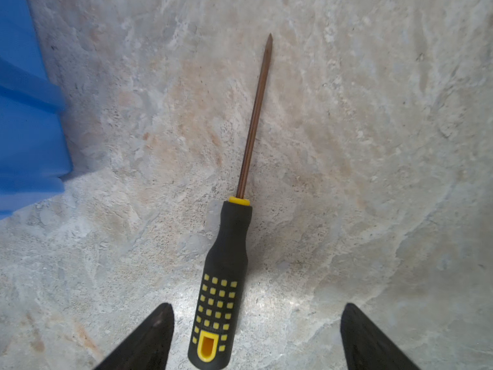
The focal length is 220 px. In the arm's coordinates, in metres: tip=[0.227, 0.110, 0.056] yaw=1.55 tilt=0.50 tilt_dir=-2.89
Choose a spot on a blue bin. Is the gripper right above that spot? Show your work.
Blue bin: pixel (13, 158)
Going straight down, the gripper lands at: (269, 270)
Error right in the picture ~ -0.137 m
Error up in the picture ~ 0.063 m
Picture right, in the arm's axes = (cos(yaw), sin(yaw)) = (cos(1.55), sin(1.55)) = (0.021, 1.000)
Picture up, in the arm's axes = (-sin(yaw), cos(yaw)) = (-1.000, 0.021)
Move = error right * picture right + error up * picture up = -0.137 * (0.021, 1.000) + 0.063 * (-1.000, 0.021) = (-0.066, -0.136) m
New position = tip + move = (0.227, 0.110) + (-0.066, -0.136) = (0.161, -0.026) m
Length of the move = sqrt((-0.066)**2 + (-0.136)**2) = 0.151 m
Lined up (within 0.02 m)? 0.151 >= 0.02, so no
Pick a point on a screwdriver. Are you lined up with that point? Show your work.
Screwdriver: pixel (222, 281)
Going straight down, the gripper lands at: (269, 270)
Error right in the picture ~ -0.022 m
Error up in the picture ~ 0.002 m
Picture right, in the arm's axes = (cos(yaw), sin(yaw)) = (cos(1.55), sin(1.55)) = (0.021, 1.000)
Picture up, in the arm's axes = (-sin(yaw), cos(yaw)) = (-1.000, 0.021)
Move = error right * picture right + error up * picture up = -0.022 * (0.021, 1.000) + 0.002 * (-1.000, 0.021) = (-0.002, -0.022) m
New position = tip + move = (0.227, 0.110) + (-0.002, -0.022) = (0.225, 0.088) m
Length of the move = sqrt((-0.002)**2 + (-0.022)**2) = 0.022 m
Lined up (within 0.02 m)? 0.022 >= 0.02, so no
